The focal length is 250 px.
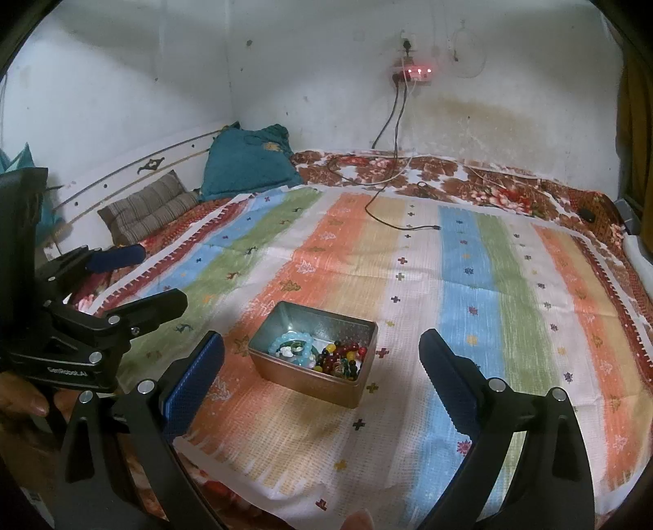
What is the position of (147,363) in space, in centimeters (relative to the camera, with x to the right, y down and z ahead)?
(-28.2, 15.2, 30.1)

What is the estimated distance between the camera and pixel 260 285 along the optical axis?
1.511ft

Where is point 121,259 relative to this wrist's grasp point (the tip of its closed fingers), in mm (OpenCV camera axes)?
(-178, -43, 35)

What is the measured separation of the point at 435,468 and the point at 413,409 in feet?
0.273

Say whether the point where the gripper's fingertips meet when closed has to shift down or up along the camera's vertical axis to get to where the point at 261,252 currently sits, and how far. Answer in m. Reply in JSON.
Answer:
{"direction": "up", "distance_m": 0.069}

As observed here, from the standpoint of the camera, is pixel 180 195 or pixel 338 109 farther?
pixel 338 109

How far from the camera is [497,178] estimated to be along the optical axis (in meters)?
0.786

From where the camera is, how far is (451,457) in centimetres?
19.3

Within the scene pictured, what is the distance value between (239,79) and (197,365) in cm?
150.9

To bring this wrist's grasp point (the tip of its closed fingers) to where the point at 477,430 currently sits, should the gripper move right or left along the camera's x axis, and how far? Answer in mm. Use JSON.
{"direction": "right", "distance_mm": 46}

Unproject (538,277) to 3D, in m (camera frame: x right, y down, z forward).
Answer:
(0.479, 0.025, 0.413)

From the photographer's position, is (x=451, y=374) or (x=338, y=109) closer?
(x=451, y=374)

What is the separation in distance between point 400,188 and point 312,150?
0.541 m

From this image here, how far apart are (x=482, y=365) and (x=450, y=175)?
79.5 centimetres

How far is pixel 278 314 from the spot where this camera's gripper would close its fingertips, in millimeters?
227

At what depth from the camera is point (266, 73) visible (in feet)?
3.229

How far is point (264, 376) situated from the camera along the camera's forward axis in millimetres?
303

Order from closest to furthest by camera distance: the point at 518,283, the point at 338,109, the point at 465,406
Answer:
1. the point at 465,406
2. the point at 518,283
3. the point at 338,109

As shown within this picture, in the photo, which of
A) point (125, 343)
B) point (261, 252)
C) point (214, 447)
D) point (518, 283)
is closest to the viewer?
point (125, 343)

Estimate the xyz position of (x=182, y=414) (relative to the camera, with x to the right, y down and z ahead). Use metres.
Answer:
(-0.049, 0.051, 0.065)

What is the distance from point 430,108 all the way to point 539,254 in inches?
28.76

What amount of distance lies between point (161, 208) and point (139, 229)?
122 millimetres

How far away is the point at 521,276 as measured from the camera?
0.423 meters

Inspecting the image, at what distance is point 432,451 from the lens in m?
0.204

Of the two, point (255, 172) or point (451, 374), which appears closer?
point (451, 374)

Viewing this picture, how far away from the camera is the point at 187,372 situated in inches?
2.94

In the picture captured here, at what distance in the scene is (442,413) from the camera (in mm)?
242
